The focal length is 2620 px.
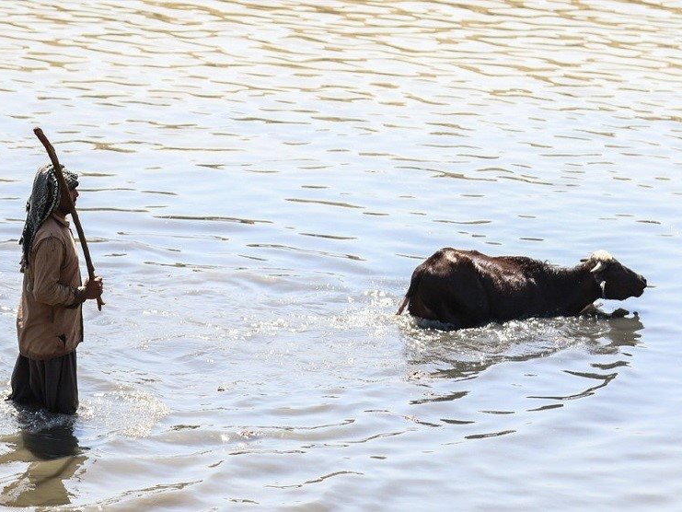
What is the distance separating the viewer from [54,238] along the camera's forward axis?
17.2m

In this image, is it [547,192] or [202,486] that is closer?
[202,486]

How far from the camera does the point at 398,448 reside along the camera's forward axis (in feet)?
62.0

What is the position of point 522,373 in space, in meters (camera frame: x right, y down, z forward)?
(1.56, 1.01, 22.52)

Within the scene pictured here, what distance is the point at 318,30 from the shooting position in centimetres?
4922

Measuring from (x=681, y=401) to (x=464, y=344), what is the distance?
8.36 feet

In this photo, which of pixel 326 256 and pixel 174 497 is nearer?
pixel 174 497

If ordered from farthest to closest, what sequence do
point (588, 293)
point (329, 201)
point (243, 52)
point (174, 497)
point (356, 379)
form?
point (243, 52)
point (329, 201)
point (588, 293)
point (356, 379)
point (174, 497)

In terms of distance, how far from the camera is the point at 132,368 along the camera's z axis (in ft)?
69.7

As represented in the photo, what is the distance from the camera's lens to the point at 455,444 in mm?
19252

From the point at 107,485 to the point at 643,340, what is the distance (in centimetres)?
937

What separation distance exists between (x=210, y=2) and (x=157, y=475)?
3483 cm

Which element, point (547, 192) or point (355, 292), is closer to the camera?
point (355, 292)

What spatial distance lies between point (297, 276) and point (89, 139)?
9362 mm

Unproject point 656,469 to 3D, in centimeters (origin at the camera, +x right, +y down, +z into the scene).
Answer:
(230, 155, 1908)

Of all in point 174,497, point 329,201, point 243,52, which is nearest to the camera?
point 174,497

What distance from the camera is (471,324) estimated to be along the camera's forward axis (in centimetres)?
2477

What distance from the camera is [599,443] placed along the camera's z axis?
19769 mm

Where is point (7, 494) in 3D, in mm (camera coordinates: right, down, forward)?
(-2060, 1476, 16184)

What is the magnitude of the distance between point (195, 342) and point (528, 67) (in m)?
24.7

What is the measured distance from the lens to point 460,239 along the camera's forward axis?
99.0 feet

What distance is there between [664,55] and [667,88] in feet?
13.9

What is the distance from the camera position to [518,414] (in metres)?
20.6
